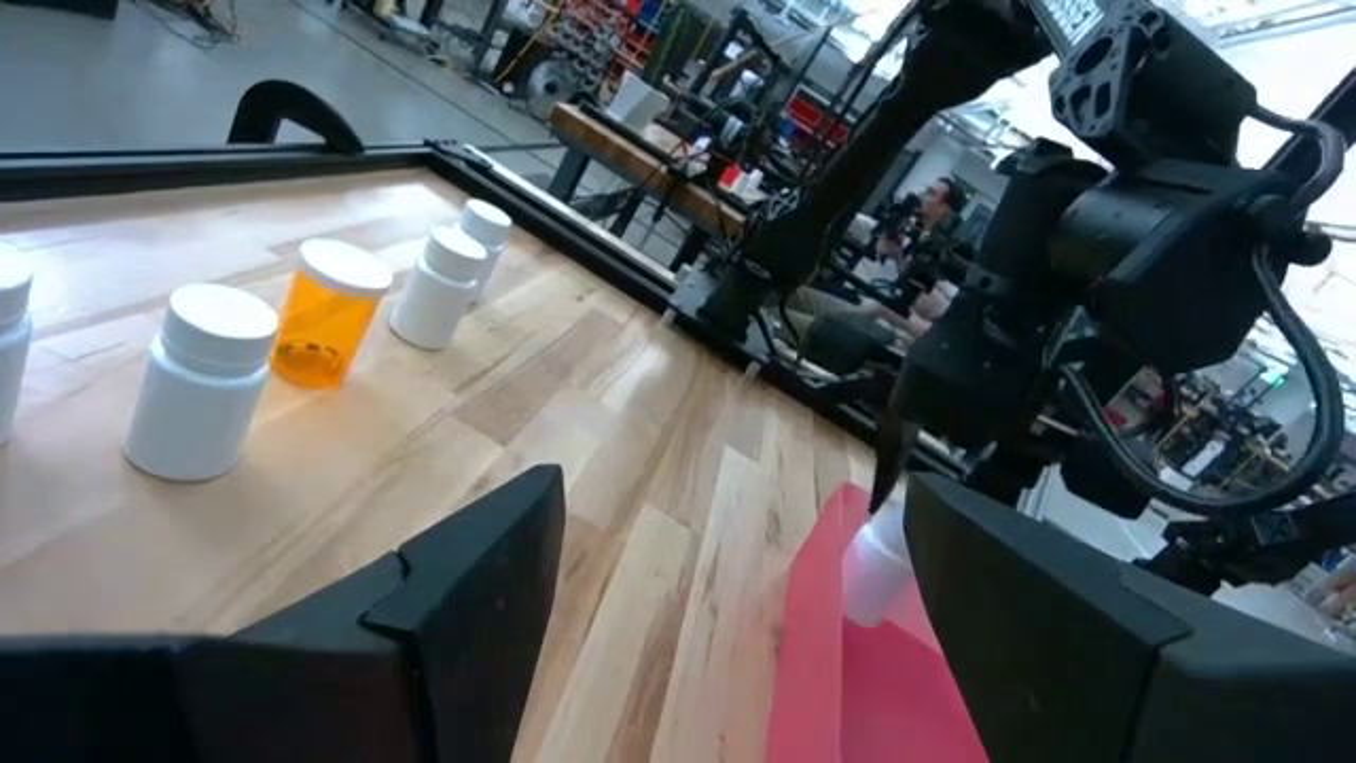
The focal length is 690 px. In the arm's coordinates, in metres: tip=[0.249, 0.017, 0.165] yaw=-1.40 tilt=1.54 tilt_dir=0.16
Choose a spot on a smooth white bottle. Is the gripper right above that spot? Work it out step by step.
Smooth white bottle: at (11, 378)
Going straight down, the gripper lands: below the image
Error right in the image ≈ -0.192 m
Error up in the image ≈ 0.116 m
Image right, in the arm's axes = (cos(yaw), sin(yaw)) = (cos(-1.40), sin(-1.40)) = (0.170, -0.985)
Image up, in the arm's axes = (-sin(yaw), cos(yaw)) = (0.985, 0.170)
Move = error right × image right + error up × image up = -0.192 × (0.170, -0.985) + 0.116 × (0.985, 0.170) = (0.082, 0.209) m
Target = tip + move = (0.249, 0.017) + (0.082, 0.209) = (0.331, 0.226) m
Distance to move = √(0.082² + 0.209²) = 0.225 m
Lined up (within 0.02 m)? 0.225 ≥ 0.02, so no
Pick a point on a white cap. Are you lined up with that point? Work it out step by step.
White cap: at (342, 265)
Going straight down, the gripper lands: below the image
Error right in the image ≈ -0.150 m
Error up in the image ≈ 0.239 m
Image right, in the arm's axes = (cos(yaw), sin(yaw)) = (cos(-1.40), sin(-1.40)) = (0.170, -0.985)
Image up, in the arm's axes = (-sin(yaw), cos(yaw)) = (0.985, 0.170)
Move = error right × image right + error up × image up = -0.150 × (0.170, -0.985) + 0.239 × (0.985, 0.170) = (0.210, 0.188) m
Target = tip + move = (0.249, 0.017) + (0.210, 0.188) = (0.459, 0.205) m
Distance to move = √(0.210² + 0.188²) = 0.282 m
Lined up (within 0.02 m)? 0.282 ≥ 0.02, so no
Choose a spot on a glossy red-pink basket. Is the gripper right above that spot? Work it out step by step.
Glossy red-pink basket: at (869, 708)
Going straight down, the gripper lands: below the image
Error right in the image ≈ 0.206 m
Error up in the image ≈ 0.193 m
Image right, in the arm's axes = (cos(yaw), sin(yaw)) = (cos(-1.40), sin(-1.40)) = (0.170, -0.985)
Image up, in the arm's axes = (-sin(yaw), cos(yaw)) = (0.985, 0.170)
Move = error right × image right + error up × image up = 0.206 × (0.170, -0.985) + 0.193 × (0.985, 0.170) = (0.225, -0.170) m
Target = tip + move = (0.249, 0.017) + (0.225, -0.170) = (0.474, -0.153) m
Distance to move = √(0.225² + (-0.170)²) = 0.282 m
Lined up (within 0.02 m)? 0.282 ≥ 0.02, so no
